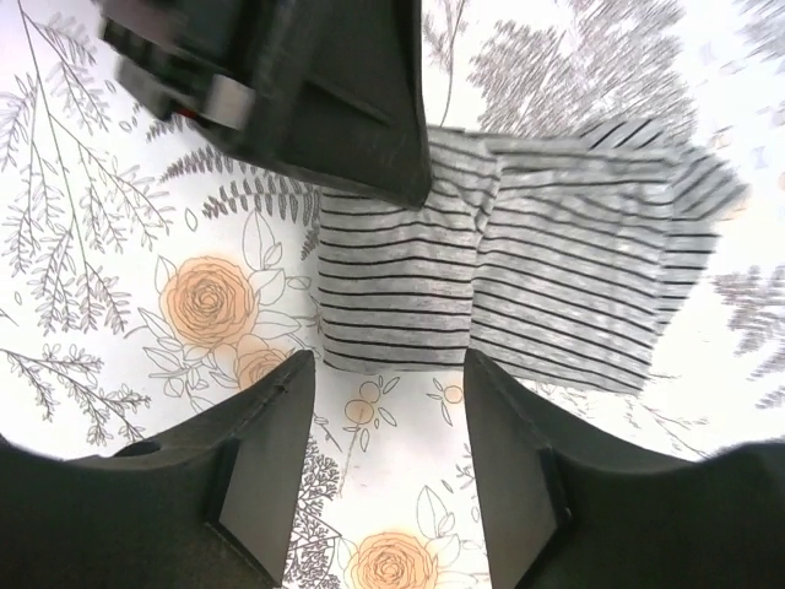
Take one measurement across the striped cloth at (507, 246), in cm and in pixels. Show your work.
Actual size ≈ 15.0 cm
Endpoints: (320, 232), (706, 261)
Size in pixels = √((706 - 320)² + (261 - 232)²) = 387 px
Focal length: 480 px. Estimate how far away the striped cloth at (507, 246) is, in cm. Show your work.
Distance from the camera = focal length · actual size / size in pixels = 480 · 15.0 / 387 = 18.6 cm
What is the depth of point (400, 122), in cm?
14.7
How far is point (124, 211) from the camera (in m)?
0.20
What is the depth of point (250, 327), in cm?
20.8
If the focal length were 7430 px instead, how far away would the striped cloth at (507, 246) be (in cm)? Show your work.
Distance from the camera = focal length · actual size / size in pixels = 7430 · 15.0 / 387 = 288.0 cm
